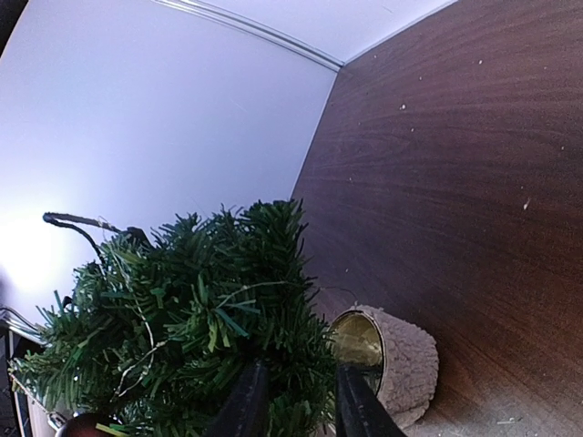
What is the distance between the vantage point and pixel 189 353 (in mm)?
124

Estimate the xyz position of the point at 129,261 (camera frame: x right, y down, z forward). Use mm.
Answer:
(-81, 22, 135)

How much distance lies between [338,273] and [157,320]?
0.320 metres

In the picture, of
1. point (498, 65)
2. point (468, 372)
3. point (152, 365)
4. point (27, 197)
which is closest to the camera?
point (152, 365)

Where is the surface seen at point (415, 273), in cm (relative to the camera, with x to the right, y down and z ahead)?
(11.7, 5.6, 28.2)

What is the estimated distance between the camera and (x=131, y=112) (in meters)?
0.659

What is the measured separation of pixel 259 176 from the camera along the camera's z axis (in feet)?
2.552

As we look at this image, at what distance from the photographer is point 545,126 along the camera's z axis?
18.1 centimetres

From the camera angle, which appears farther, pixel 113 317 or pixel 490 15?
pixel 490 15

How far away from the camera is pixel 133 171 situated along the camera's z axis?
0.687 m

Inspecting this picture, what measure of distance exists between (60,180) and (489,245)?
87.2 cm

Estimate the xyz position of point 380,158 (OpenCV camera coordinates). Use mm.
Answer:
(117, -80, 414)

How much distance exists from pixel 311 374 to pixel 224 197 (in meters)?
0.653

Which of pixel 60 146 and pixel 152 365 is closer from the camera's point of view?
pixel 152 365

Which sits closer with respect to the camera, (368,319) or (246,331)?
(246,331)

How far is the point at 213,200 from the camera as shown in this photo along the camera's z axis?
0.756 m

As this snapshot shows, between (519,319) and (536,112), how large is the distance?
0.164 m

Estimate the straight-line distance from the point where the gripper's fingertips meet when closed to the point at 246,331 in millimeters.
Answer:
45

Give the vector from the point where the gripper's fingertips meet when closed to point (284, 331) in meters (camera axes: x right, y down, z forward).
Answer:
(-0.007, 0.004, 0.058)

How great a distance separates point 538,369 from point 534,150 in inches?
6.32

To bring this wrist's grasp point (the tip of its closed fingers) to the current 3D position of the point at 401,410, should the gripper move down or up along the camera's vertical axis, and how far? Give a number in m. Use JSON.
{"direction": "down", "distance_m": 0.081}

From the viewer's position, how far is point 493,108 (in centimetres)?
23.9

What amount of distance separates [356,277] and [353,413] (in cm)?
31.3

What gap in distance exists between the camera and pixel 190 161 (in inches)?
28.55

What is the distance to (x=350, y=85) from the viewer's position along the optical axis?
614mm

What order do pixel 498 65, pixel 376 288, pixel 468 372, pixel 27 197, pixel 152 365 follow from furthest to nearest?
pixel 27 197 → pixel 376 288 → pixel 498 65 → pixel 468 372 → pixel 152 365

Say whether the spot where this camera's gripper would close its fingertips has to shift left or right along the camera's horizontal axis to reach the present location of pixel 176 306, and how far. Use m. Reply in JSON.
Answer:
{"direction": "left", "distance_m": 0.056}
